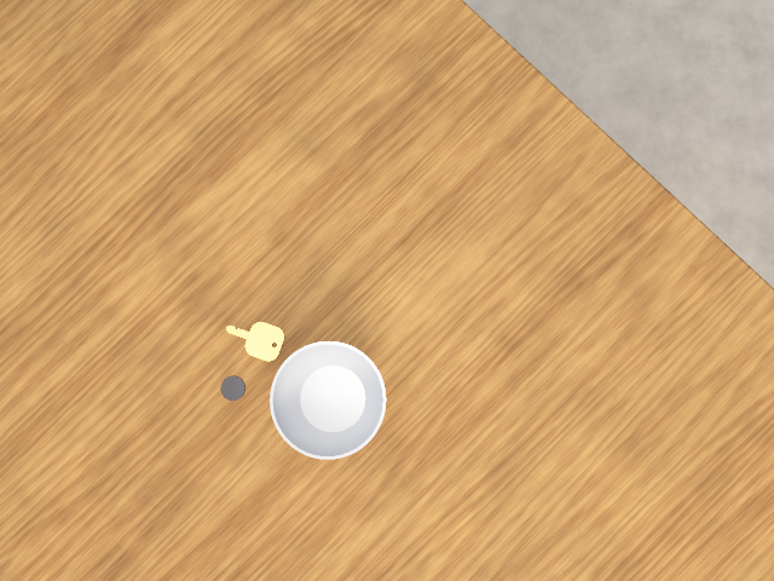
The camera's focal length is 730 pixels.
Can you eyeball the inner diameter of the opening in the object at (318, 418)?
About 82 mm
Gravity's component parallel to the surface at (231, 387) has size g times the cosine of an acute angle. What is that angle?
About 90 degrees
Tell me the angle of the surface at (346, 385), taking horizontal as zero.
About 0 degrees
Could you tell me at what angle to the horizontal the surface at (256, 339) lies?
About 0 degrees
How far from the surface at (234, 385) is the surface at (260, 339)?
About 41 mm
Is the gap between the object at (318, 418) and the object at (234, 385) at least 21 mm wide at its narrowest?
Yes
